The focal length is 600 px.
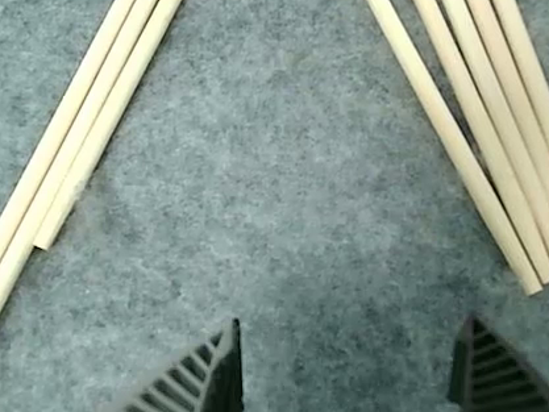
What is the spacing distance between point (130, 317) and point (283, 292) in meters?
0.04

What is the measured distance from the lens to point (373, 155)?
160 millimetres

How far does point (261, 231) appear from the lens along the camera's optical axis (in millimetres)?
157

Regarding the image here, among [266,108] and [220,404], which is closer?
[220,404]

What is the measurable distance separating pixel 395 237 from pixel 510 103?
0.05 meters

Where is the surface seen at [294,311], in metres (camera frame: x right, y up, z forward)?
(0.005, -0.027, 0.151)

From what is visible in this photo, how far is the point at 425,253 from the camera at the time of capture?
152 millimetres

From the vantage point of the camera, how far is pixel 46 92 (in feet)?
0.57

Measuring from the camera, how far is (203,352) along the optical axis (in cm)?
11.3

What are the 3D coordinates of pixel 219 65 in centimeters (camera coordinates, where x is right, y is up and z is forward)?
(-1.6, 4.0, 17.1)

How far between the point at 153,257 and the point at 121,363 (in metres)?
0.03

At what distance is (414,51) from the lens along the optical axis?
16.2 centimetres

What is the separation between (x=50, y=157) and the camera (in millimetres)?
165

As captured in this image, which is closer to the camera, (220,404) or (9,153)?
(220,404)

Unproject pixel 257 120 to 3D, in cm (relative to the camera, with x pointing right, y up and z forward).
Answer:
(-0.5, 2.3, 16.5)

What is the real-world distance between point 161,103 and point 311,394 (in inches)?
3.48

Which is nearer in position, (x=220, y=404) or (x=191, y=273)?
(x=220, y=404)

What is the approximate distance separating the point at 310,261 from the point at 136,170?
0.05 m

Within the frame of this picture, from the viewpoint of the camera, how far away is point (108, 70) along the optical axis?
0.17 metres

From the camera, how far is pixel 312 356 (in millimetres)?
148

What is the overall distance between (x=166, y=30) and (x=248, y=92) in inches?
1.23
